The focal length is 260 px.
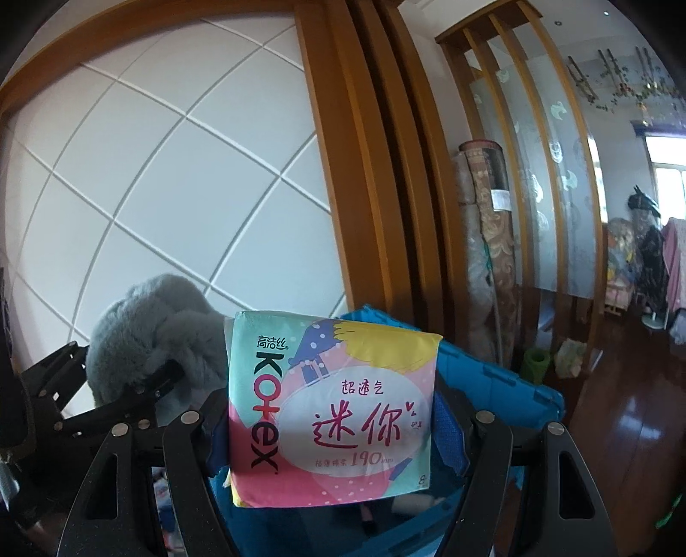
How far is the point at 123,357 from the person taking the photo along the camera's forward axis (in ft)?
0.37

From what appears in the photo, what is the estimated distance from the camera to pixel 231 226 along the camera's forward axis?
773 mm

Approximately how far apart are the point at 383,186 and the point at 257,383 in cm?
80.4

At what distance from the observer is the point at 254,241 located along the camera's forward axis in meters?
0.81

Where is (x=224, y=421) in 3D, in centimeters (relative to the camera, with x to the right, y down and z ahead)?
(-3.7, 4.2, 7.3)

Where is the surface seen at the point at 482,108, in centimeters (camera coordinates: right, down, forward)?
(79.9, -101.7, 103.2)

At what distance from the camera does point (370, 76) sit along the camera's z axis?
27.29 inches

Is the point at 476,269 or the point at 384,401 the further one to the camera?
the point at 476,269

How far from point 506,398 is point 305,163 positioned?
865 millimetres

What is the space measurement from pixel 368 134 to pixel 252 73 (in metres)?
0.50

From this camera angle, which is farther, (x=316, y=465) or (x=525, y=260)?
(x=525, y=260)

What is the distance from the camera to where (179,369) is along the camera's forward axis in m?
0.14

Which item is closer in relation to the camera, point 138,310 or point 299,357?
point 299,357

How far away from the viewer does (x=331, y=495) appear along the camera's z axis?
0.07 meters

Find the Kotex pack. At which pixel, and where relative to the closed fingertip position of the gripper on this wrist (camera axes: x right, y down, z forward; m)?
(330, 411), offset (-0.003, 0.001, -0.052)

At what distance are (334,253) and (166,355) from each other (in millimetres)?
804

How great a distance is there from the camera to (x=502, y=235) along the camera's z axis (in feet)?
3.21

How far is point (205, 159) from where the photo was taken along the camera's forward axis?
27.47 inches
